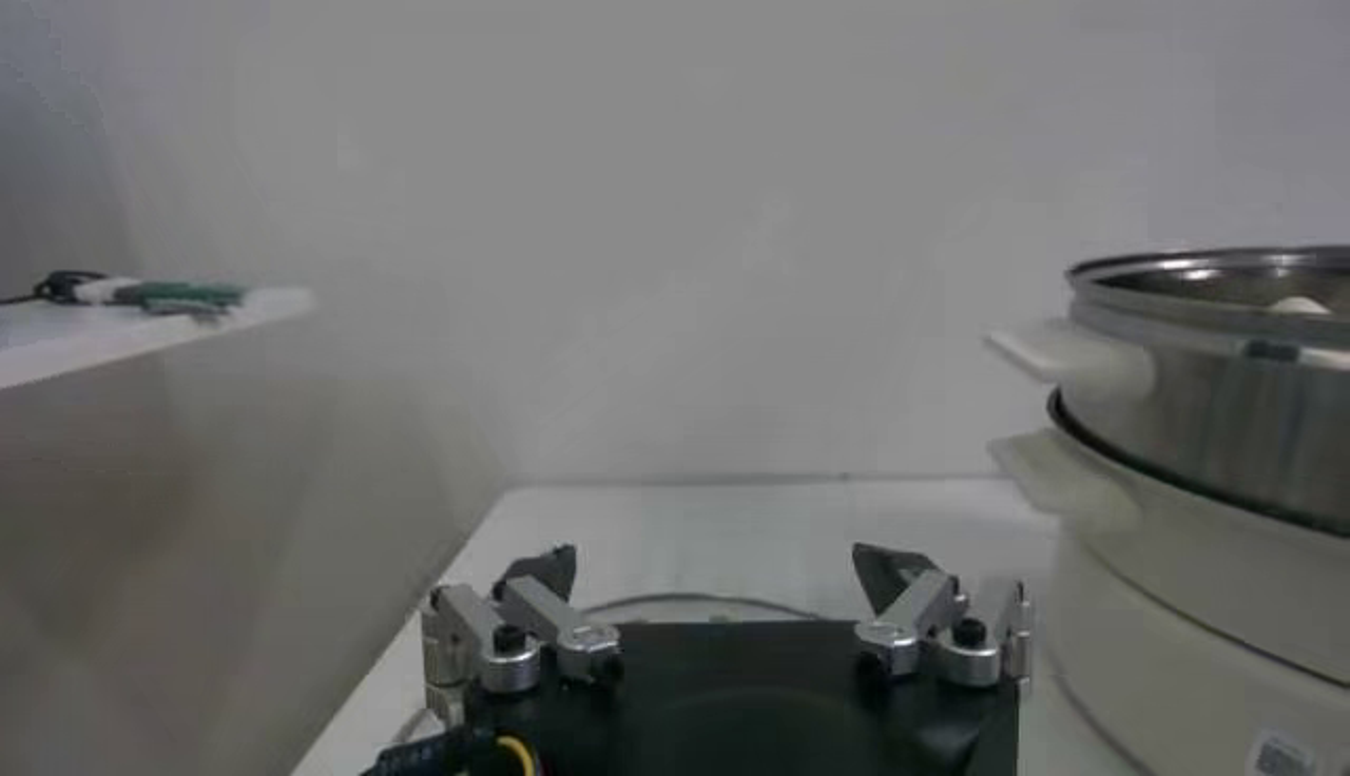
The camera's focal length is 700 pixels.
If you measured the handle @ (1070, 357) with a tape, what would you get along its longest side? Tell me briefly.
Around 7.6 cm long.
